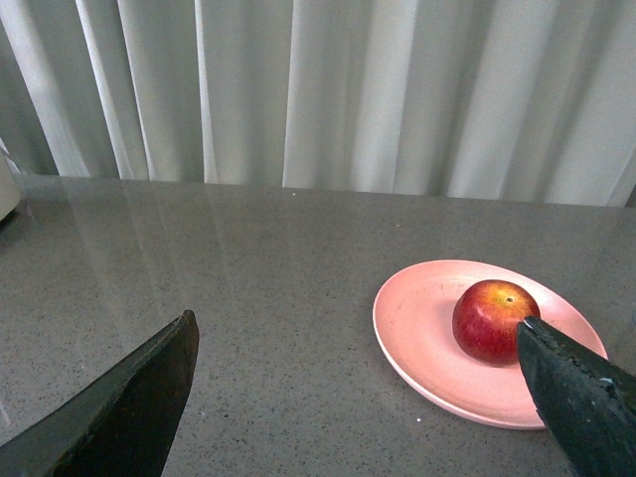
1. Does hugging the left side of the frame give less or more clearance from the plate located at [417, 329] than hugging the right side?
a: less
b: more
b
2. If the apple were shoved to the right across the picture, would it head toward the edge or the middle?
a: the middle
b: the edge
b
